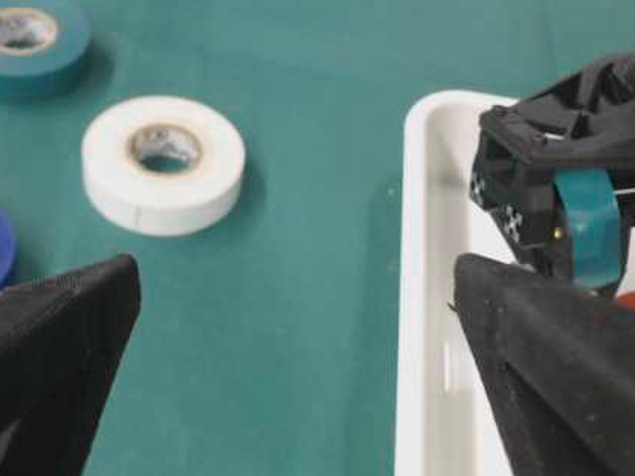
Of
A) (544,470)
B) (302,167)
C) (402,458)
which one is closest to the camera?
(544,470)

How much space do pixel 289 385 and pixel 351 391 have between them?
2.6 centimetres

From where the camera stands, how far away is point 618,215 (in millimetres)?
303

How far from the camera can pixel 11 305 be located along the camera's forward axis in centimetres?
12.0

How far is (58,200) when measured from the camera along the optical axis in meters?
0.453

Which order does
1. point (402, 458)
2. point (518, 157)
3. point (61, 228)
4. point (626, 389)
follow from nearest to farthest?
point (626, 389) < point (518, 157) < point (402, 458) < point (61, 228)

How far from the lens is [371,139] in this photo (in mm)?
514

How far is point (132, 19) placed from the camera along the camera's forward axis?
0.548m

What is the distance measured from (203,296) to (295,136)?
0.116 metres

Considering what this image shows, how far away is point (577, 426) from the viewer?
107 millimetres

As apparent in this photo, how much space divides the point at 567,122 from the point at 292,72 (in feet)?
0.817

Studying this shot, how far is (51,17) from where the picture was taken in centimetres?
51.4

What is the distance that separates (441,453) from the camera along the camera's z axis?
15.54 inches

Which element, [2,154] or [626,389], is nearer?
[626,389]

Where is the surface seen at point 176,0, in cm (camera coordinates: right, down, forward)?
(-8.1, -13.5, 56.6)

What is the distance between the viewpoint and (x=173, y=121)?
1.554 feet

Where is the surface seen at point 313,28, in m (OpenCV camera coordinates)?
(-0.002, -0.120, 0.569)

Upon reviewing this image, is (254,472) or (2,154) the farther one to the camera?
(2,154)

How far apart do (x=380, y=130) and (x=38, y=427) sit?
1.332 ft

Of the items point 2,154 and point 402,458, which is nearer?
point 402,458

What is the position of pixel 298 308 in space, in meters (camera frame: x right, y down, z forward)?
(-0.008, 0.031, 0.433)

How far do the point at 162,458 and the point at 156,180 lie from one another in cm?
13.0

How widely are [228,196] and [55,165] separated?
8.5 centimetres
